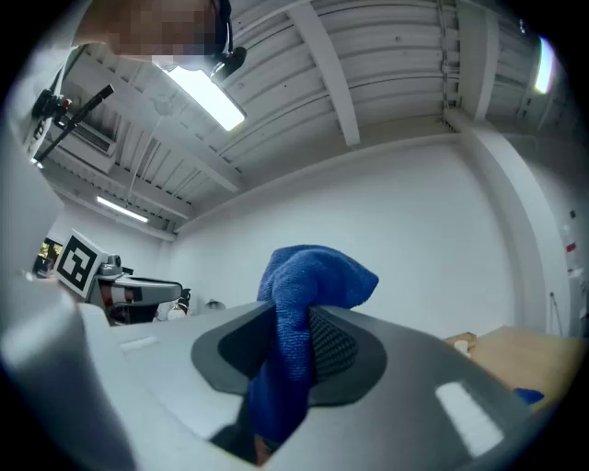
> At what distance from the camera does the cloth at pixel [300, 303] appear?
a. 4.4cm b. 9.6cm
b.
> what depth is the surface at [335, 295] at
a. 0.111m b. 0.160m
a.
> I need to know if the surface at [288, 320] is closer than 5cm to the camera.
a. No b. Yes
a.
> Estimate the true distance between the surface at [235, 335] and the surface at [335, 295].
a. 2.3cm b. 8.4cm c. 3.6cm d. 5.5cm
b.
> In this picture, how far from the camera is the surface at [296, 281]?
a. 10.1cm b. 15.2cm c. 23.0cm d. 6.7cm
a.
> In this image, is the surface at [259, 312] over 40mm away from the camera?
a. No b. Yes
b.
